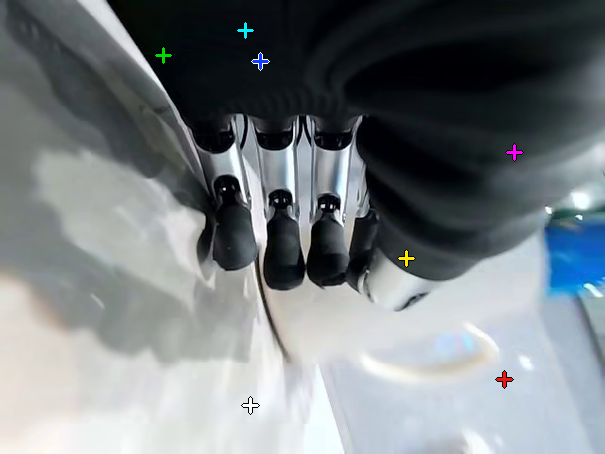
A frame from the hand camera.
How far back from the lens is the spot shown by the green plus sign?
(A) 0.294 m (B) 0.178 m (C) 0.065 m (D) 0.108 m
C

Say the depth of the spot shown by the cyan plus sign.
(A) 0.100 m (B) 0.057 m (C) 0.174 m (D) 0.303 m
B

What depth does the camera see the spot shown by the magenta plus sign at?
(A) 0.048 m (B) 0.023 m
A

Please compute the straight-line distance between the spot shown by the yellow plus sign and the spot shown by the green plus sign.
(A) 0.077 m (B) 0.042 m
A

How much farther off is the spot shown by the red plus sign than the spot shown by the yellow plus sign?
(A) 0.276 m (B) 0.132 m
A

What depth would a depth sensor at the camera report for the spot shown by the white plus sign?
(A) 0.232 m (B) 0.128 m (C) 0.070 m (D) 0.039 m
B

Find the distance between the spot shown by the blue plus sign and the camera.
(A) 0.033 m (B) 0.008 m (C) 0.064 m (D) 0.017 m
C

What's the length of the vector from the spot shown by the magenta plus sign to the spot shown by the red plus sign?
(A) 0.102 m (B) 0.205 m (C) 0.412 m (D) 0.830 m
C

